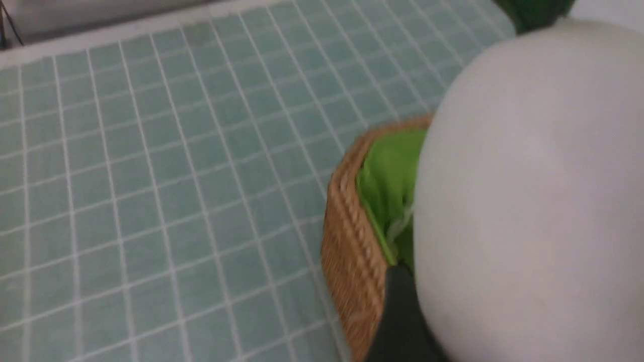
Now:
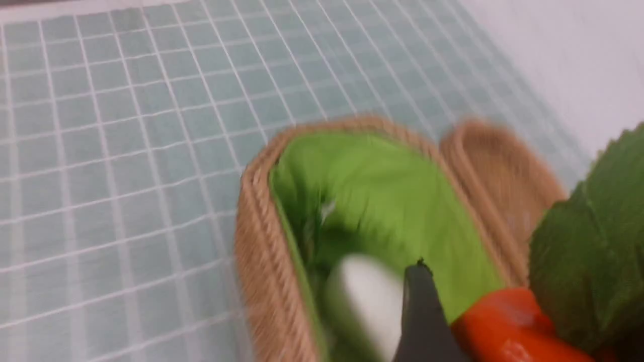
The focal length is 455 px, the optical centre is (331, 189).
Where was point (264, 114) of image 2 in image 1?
[336, 117]
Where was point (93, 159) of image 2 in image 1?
[182, 176]
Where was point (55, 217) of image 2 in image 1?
[154, 235]
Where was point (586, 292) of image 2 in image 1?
on the gripper
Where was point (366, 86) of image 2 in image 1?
[436, 77]
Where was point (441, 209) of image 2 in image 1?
hidden
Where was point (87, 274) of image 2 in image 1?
[188, 288]
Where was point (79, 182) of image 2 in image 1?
[172, 199]
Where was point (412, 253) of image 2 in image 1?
hidden
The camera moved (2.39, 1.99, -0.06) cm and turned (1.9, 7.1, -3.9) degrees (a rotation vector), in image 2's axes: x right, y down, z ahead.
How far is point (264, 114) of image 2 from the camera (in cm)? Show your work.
Same point in image 1: (336, 117)
Lens distortion: small
With the camera's turn undone = (336, 117) rotated by (-1.9, -7.1, 3.9) degrees = (284, 131)
Disparity in x = 284 - 264 = 20 px
Pixels from centre = 284 - 331 = -47 px
Depth = (focal length * move right - pixels from centre * move ahead) / disparity = (455 * 2.39 - (-47) * (-0.06)) / 20 = (1087.45 - 2.82) / 20 = 1084.63 / 20 = 54.2 cm
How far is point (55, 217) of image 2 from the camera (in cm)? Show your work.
Same point in image 1: (154, 235)
Lens distortion: small
With the camera's turn undone = (154, 235) rotated by (-1.9, -7.1, 3.9) degrees = (81, 239)
Disparity in x = 81 - 55 = 26 px
Pixels from centre = 81 - 331 = -250 px
Depth = (focal length * move right - pixels from centre * move ahead) / disparity = (455 * 2.39 - (-250) * (-0.06)) / 26 = (1087.45 - 15) / 26 = 1072.45 / 26 = 41.2 cm
